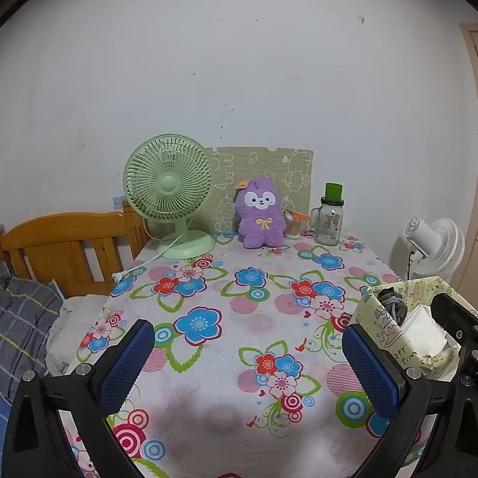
Camera's view: is leftward or rightward the way to push the green lid at [333, 193] so it ends up touching the purple plush toy at [257, 204]?
Answer: leftward
Suppose the image is cut in two down the middle and only the left piece is saved. Is the part of the wooden bed headboard at [55, 231] in the saved piece?
Answer: yes
One person says the green lid at [333, 193] is left of the purple plush toy at [257, 204] in the camera view; another says right. Which word did the correct person use: left or right?
Answer: right
